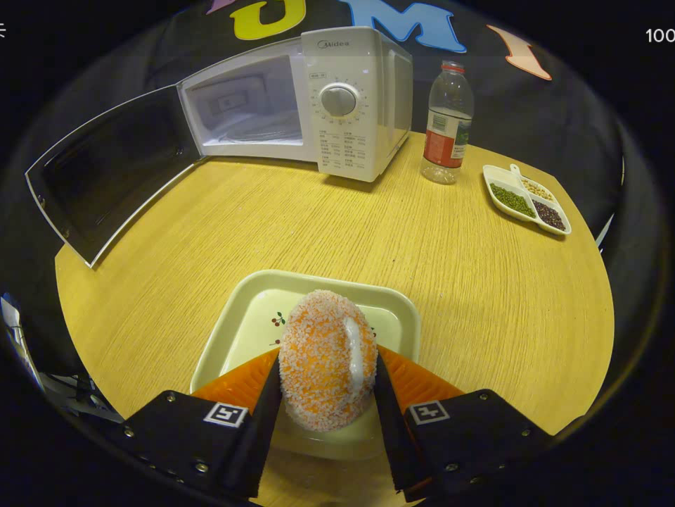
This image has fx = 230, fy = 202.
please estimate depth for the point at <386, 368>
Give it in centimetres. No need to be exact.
11 centimetres.
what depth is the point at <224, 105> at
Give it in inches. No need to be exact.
14 inches.
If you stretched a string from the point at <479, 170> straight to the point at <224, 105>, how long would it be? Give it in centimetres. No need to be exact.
54 centimetres.
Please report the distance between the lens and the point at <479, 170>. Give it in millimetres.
308 millimetres.
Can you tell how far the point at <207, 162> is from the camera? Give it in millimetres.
388 millimetres.
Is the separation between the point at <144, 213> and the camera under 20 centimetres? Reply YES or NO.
NO.
